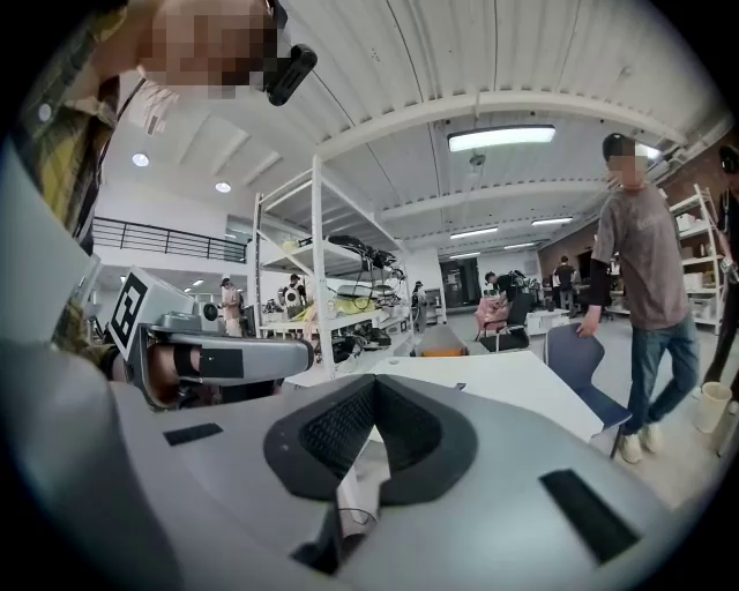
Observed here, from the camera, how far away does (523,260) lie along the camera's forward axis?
4882 millimetres

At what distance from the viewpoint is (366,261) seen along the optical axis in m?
1.278

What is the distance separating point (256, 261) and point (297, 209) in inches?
19.52

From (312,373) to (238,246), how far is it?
731.0 cm

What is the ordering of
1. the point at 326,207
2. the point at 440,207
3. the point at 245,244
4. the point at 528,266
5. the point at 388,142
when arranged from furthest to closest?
1. the point at 245,244
2. the point at 528,266
3. the point at 440,207
4. the point at 388,142
5. the point at 326,207

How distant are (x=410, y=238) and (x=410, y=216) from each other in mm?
1556

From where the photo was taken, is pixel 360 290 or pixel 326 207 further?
pixel 360 290

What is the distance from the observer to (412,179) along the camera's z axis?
2.466m

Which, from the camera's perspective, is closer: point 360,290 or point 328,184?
point 328,184

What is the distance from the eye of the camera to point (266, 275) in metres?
5.488

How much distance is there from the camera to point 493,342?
1.845m

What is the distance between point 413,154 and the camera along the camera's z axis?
191.4cm

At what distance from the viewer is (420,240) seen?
5242 mm

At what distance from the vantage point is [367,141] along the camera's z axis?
1478mm

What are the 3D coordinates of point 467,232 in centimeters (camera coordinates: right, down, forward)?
(232.6, -140.4, 391.8)

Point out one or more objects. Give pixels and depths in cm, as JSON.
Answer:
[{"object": "white table", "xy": [508, 381], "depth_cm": 50.8}]

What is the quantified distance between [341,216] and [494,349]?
211.2 cm

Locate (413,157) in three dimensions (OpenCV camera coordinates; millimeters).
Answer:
(542, -1759, 1974)
